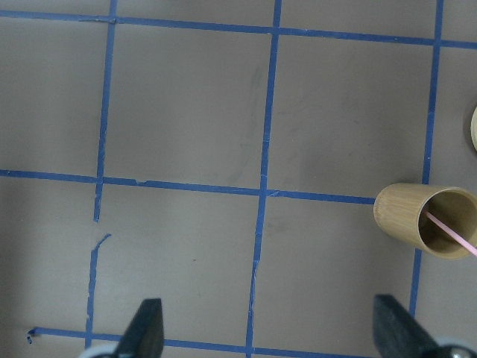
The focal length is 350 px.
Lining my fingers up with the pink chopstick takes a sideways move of 23.5 cm to the right.
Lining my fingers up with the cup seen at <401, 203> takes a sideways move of 18.8 cm to the right.
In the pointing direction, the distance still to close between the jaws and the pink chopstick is 24.4 cm.
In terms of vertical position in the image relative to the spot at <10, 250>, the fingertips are further down.
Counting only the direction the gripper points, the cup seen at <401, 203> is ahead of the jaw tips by 27.4 cm.
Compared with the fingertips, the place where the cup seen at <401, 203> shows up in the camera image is higher.
